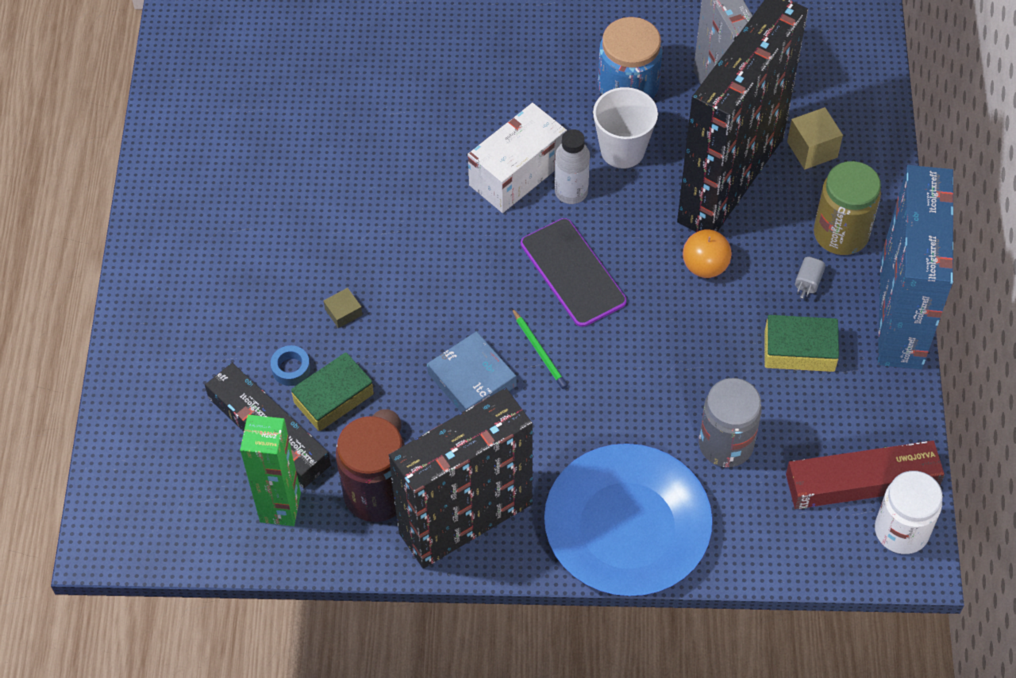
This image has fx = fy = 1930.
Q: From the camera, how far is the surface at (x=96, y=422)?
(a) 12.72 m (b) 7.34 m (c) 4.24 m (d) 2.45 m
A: d
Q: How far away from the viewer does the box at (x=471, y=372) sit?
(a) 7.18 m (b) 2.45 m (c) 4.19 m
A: b
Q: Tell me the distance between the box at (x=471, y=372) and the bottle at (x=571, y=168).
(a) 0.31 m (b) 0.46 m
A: a
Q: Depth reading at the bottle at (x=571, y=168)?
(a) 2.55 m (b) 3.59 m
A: a
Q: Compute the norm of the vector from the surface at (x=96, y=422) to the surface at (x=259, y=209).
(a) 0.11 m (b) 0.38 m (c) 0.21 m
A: b
